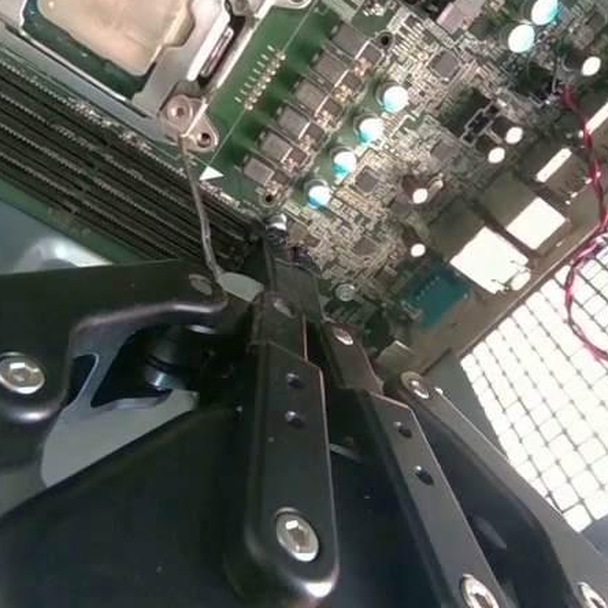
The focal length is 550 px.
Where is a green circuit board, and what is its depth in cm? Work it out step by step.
Location: (351, 236)
Endpoints: (308, 7), (521, 157)
Size in the image = sqrt((521 - 308)^2 + (157 - 7)^2) = 261 px
Physical size ≈ 9.2 cm
Depth = focal length * physical size / size in the image = 550 * 9.2 / 261 = 19.4 cm
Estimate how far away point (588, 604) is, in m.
0.075
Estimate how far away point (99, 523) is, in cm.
6.0
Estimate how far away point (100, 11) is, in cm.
16.5
